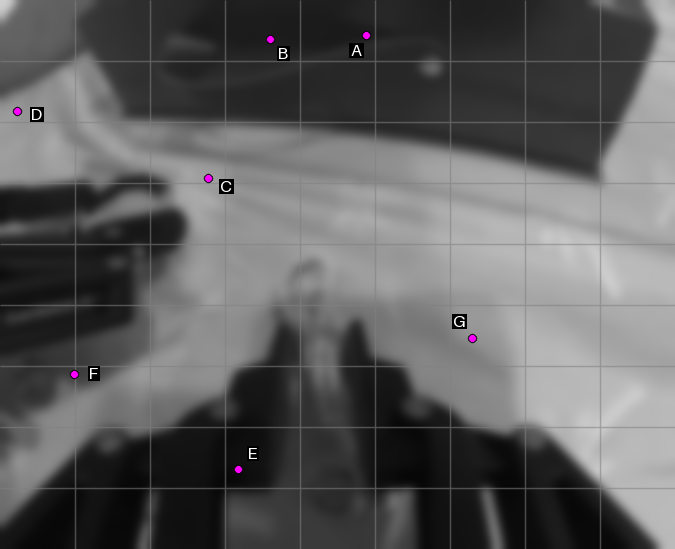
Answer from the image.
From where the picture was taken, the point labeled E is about 6.7 cm away.
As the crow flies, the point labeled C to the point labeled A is 10.4 cm.
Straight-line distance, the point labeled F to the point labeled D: 40.7 cm.
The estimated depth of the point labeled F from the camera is 12.9 cm.
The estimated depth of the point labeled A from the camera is 13.8 cm.
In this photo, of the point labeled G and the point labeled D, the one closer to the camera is the point labeled G.
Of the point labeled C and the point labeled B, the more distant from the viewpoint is the point labeled C.
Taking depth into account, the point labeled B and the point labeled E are 17.3 cm apart.
